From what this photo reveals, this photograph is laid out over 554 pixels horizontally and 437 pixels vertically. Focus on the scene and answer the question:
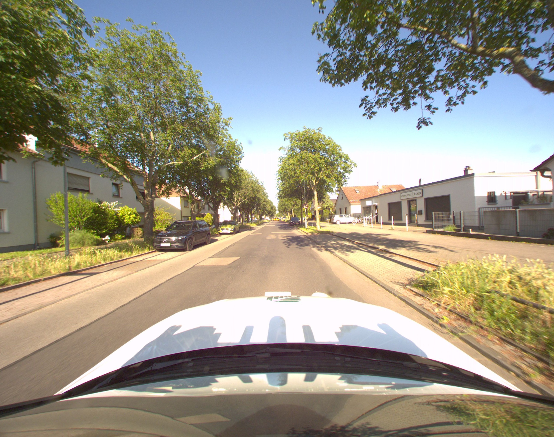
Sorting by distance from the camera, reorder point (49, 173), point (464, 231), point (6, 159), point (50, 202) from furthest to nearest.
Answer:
point (49, 173)
point (50, 202)
point (464, 231)
point (6, 159)

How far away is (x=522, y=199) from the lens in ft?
42.2

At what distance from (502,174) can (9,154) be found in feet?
73.2

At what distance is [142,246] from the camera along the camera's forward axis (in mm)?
11169

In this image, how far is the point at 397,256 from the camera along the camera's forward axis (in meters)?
7.25

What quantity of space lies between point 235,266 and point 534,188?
18.5 m

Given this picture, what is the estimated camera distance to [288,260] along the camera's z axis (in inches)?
288

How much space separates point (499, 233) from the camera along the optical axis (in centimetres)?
964

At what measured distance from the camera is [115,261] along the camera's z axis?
8545 millimetres

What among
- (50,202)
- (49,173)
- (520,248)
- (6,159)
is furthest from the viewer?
(49,173)

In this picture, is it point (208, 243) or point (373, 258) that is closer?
point (373, 258)

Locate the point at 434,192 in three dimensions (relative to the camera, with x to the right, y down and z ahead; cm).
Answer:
(1193, -187, 1609)

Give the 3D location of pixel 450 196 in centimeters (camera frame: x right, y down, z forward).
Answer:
(1201, -145, 1469)

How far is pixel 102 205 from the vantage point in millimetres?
16841

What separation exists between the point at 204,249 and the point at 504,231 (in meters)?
14.6

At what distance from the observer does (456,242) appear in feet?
30.0

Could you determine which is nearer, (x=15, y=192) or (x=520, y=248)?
(x=520, y=248)

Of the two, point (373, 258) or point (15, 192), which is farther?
point (15, 192)

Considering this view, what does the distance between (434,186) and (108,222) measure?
25.7m

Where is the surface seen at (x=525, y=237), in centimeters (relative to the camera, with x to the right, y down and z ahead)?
(935, 75, 791)

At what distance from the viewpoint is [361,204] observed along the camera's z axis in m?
29.9

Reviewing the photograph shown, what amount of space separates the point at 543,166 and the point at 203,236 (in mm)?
17748

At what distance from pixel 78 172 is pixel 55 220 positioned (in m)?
4.90
